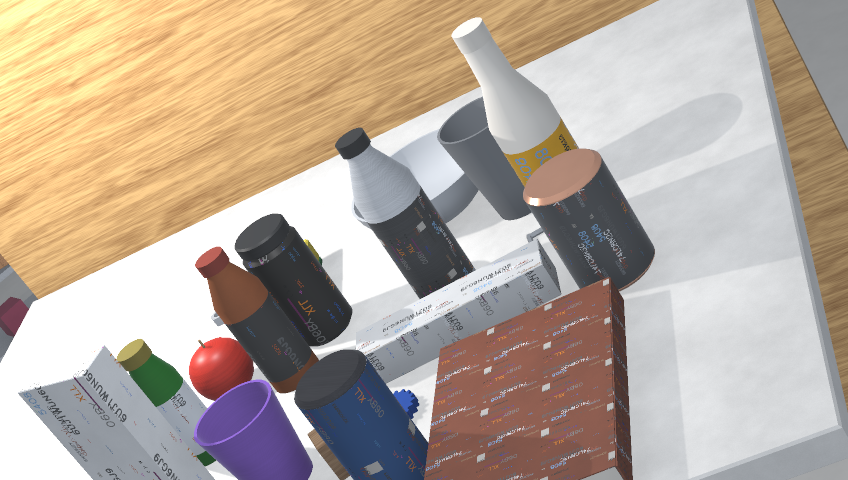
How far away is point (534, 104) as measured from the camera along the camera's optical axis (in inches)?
52.48

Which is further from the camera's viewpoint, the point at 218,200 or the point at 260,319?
the point at 218,200

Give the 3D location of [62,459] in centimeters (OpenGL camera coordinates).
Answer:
(-38.3, -23.3, -162.6)

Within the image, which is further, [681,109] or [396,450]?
[681,109]

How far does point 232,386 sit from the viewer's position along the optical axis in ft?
4.922

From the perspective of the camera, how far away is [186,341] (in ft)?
5.564

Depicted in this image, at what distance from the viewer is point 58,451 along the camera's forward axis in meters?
1.647

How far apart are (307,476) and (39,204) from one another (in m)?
0.826

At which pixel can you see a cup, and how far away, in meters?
(258, 441), 1.292 meters

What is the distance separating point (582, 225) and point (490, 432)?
0.196 m

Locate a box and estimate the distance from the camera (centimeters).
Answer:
(459, 311), 135.7 centimeters

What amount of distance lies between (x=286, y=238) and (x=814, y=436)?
0.603 m

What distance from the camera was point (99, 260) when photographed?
6.722ft

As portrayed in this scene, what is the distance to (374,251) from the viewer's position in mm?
1623

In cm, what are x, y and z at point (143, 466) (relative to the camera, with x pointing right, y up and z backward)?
(-24.3, -19.6, -133.0)

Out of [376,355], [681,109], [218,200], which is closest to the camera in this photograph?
[376,355]

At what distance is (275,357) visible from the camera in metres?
1.456

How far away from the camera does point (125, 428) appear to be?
1.303 m

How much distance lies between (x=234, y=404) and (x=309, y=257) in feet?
0.637
